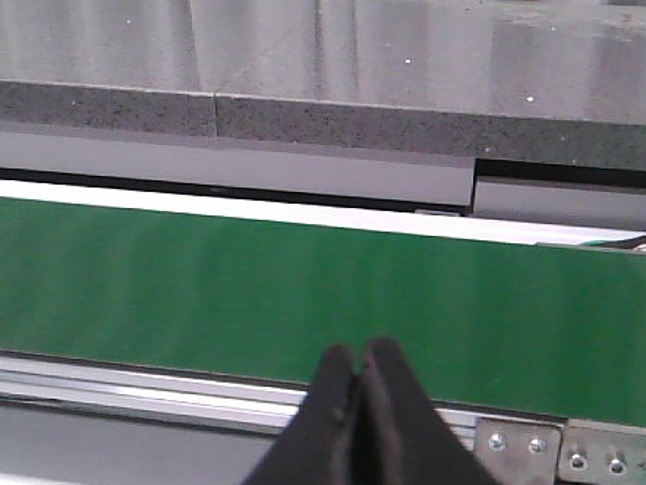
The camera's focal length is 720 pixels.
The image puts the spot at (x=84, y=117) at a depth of 24.8 inches.
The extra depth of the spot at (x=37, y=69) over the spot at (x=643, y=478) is 14.8 inches.
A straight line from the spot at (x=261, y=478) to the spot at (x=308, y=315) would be 10.9 inches long.
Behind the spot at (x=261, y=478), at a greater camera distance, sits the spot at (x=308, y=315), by 10.9 inches.
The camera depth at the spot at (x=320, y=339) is 13.3 inches.
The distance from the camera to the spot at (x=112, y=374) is 12.6 inches.
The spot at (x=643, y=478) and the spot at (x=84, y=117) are 20.4 inches apart.
